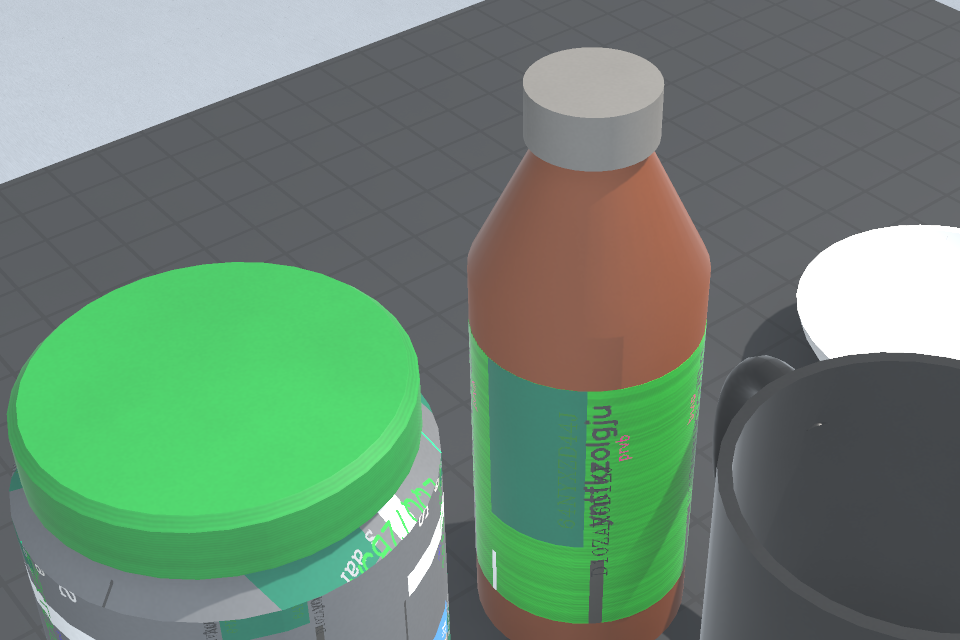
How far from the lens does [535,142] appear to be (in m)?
0.335

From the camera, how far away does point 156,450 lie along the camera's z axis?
26.8 centimetres

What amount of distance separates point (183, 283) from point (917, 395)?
6.39 inches

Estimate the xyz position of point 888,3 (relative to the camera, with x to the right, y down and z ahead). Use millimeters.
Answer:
(179, -139, 693)

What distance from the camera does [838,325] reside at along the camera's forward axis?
50.3cm

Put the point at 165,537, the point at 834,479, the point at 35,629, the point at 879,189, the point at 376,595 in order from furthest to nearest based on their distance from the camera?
1. the point at 879,189
2. the point at 35,629
3. the point at 834,479
4. the point at 376,595
5. the point at 165,537

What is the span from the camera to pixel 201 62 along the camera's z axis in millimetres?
2353

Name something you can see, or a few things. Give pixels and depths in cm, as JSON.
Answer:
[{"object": "jar", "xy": [230, 465], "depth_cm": 26.4}]

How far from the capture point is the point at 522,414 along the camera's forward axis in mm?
363

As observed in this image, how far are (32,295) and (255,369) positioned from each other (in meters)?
0.279

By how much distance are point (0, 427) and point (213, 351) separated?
0.733 ft

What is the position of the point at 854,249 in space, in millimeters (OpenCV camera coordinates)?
(121, -23, 510)

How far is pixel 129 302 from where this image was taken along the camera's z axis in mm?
300

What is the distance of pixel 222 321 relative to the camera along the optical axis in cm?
29.5

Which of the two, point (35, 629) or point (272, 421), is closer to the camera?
point (272, 421)

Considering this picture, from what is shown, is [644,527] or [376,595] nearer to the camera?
[376,595]

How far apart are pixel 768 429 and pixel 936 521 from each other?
0.057 m

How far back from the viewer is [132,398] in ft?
0.913
